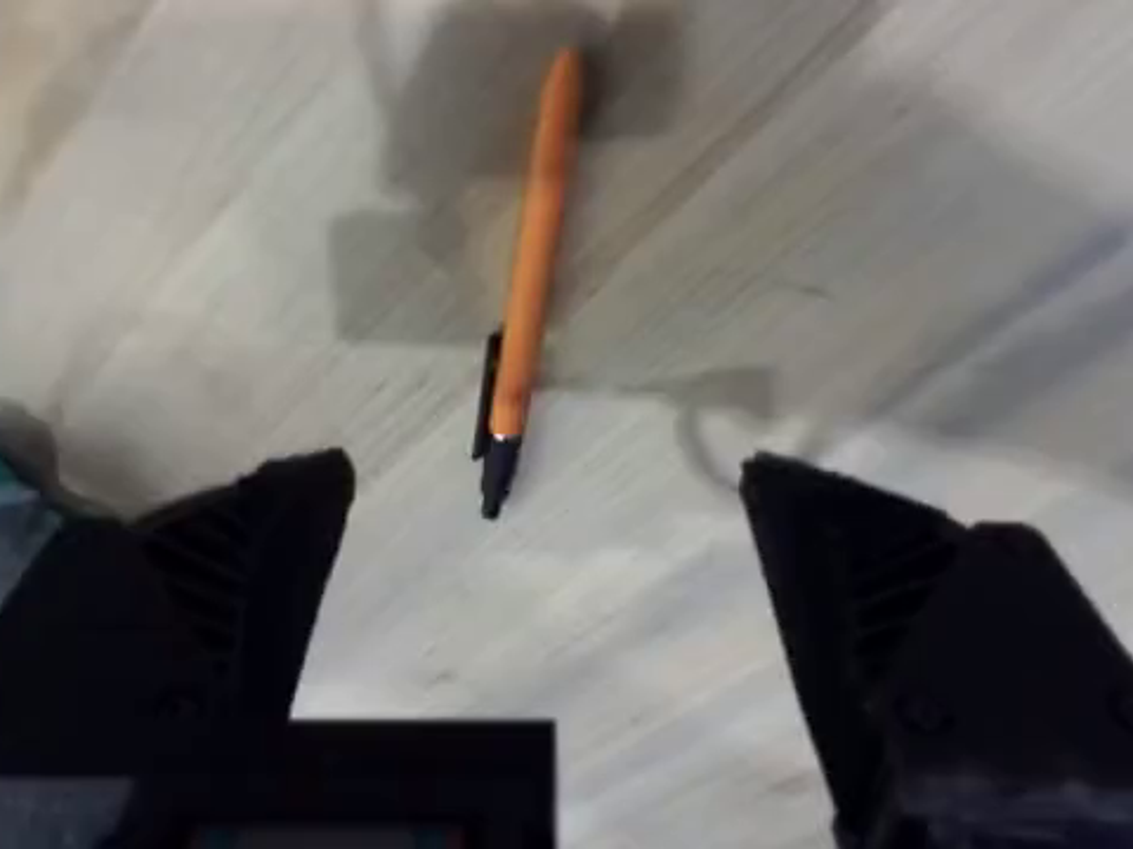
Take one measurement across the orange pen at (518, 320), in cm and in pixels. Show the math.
Actual span ≈ 14.4 cm
Edge pixels: (485, 514), (566, 50)
Apparent span = √((566 − 485)² + (514 − 50)²) = 471 px
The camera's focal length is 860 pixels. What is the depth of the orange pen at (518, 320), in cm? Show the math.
Depth = focal length × actual span ÷ apparent span = 860 × 14.4 ÷ 471 = 26.3 cm
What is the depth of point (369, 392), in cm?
27.7
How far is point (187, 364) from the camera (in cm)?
28.0
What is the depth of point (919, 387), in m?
0.254
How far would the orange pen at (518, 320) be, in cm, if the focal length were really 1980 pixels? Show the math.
Depth = focal length × actual span ÷ apparent span = 1980 × 14.4 ÷ 471 = 60.5 cm
